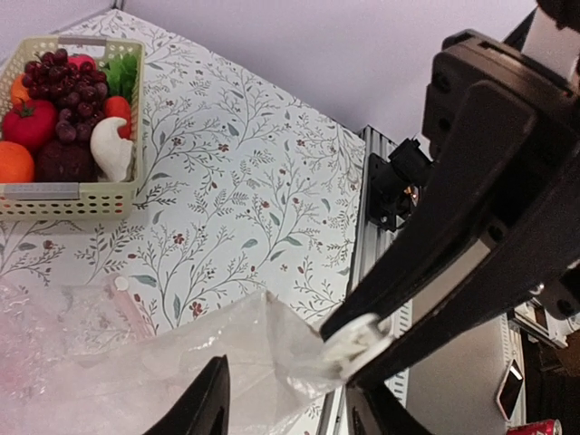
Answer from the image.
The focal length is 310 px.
### what move, relative to the hand itself, reaches the food located at 23,162
Use cm.
28.3 cm to the left, 3.1 cm up, 17.9 cm forward

### What's the approach-axis offset to the basket located at 33,201 from the fingertips in cm?
16.2 cm

### Give me the side offset to the basket located at 33,201, measured from the fingertips. Use cm.
26.2 cm to the left

